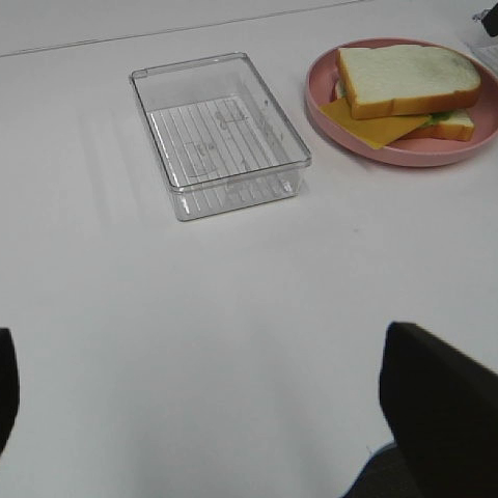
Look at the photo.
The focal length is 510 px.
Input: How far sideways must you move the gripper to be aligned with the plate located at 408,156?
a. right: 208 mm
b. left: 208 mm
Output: a
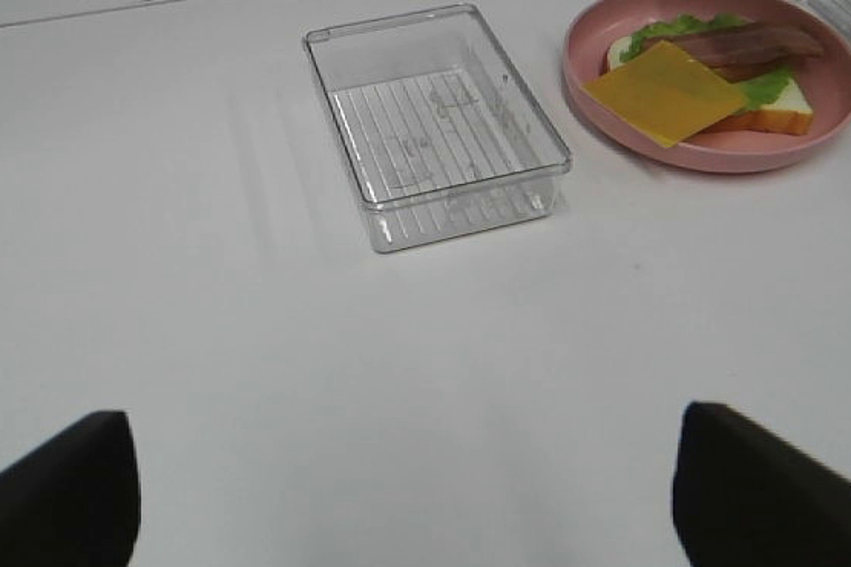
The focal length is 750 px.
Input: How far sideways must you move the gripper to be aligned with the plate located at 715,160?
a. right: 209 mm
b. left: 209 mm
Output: a
